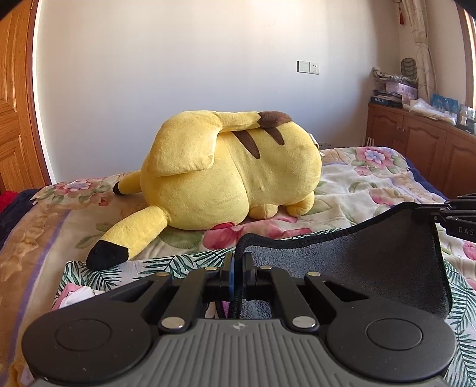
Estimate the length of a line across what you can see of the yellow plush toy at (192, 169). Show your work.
Actual size ≈ 21.7 cm
Edges: (177, 114), (208, 229)
Apparent size = √((208 − 177)² + (229 − 114)²) = 119 px
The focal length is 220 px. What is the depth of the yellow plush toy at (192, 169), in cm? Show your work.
Depth = focal length × actual size ÷ apparent size = 220 × 21.7 ÷ 119 = 40.1 cm
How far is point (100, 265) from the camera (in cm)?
27.8
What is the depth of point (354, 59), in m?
1.22
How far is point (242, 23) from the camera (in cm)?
101.3
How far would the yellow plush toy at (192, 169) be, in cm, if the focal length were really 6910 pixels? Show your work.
Depth = focal length × actual size ÷ apparent size = 6910 × 21.7 ÷ 119 = 1260.1 cm
